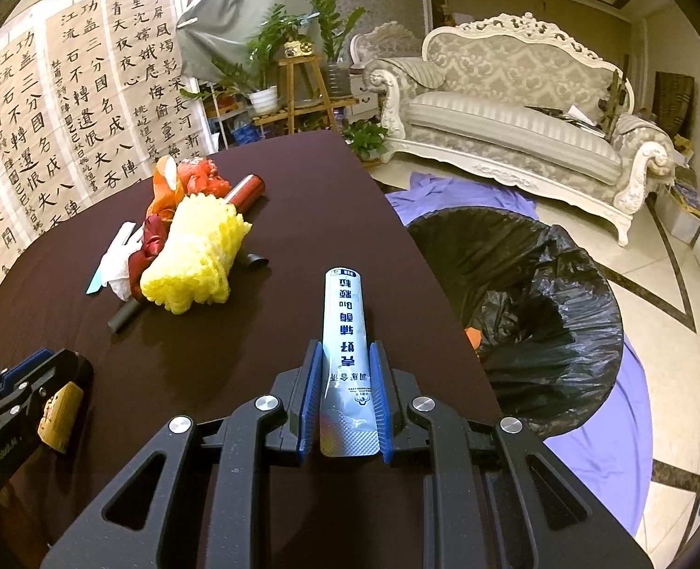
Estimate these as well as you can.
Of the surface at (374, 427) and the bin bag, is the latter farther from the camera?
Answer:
Yes.
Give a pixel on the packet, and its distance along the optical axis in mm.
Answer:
(346, 351), 117 mm
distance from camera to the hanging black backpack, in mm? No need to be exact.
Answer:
I don't see a hanging black backpack.
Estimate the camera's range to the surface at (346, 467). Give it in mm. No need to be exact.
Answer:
I'd say 97 mm.
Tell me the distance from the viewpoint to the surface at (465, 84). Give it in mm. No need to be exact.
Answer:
I'd say 1546 mm.
